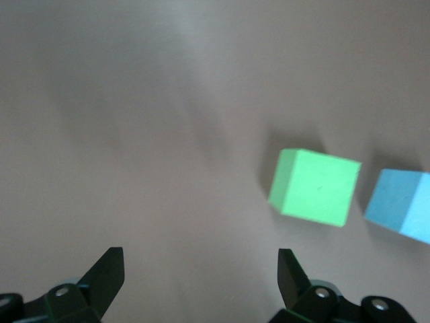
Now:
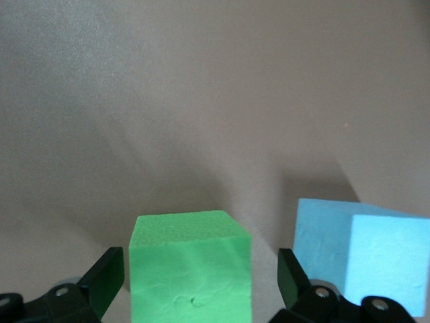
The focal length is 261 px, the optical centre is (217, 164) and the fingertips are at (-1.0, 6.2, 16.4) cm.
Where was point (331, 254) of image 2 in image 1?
[401, 197]
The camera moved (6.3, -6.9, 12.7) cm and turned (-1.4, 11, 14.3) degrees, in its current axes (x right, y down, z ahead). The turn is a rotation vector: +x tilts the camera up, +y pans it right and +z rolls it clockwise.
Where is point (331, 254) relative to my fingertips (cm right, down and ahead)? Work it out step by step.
Same point in image 1: (401, 197)
Lens distortion: small
Corrected for the turn = (401, 197) rotated by (1.4, -11, -14.3) degrees = (336, 152)
Shift in y = 152 - 254 = -102 px
Pixels from centre = 152 - 164 = -12 px
Depth = (focal length * move down - pixels from centre * move ahead) / shift = (261 * (-6.9) - (-12) * 12.7) / (-102) = (-1800.9 - (-152.4)) / (-102) = -1648.5 / (-102) = 16.2 cm
Right of the camera = (x - centre x) * depth / focal length = (331 - 217) * 16.2 / 261 = 7.1 cm
Down from the camera = (y - centre y) * depth / focal length = (254 - 164) * 16.2 / 261 = 5.6 cm
From the fingertips = (right, down, depth) - fingertips = (7.1, 5.6, 16.2) - (-1.0, 6.2, 16.4) = (8.1, -0.6, -0.2) cm
Between the fingers? no
